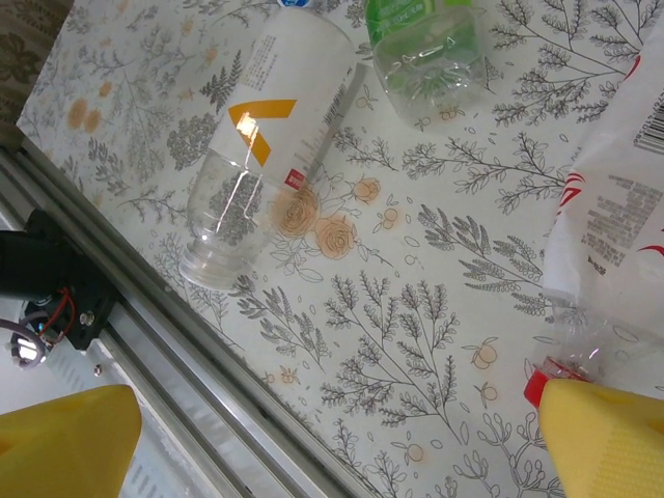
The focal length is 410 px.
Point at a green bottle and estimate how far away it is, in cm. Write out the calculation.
Position in the image: (430, 66)
Edges: (373, 62), (480, 43)
Size in pixels = sqrt((480 - 373)**2 + (62 - 43)**2) = 109 px
Real size ~ 5.7 cm
Distance from the camera = focal length * real size / size in pixels = 410 * 5.7 / 109 = 21.4 cm
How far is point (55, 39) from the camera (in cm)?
54.5
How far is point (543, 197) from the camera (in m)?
0.218
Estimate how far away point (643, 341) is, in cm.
18.1
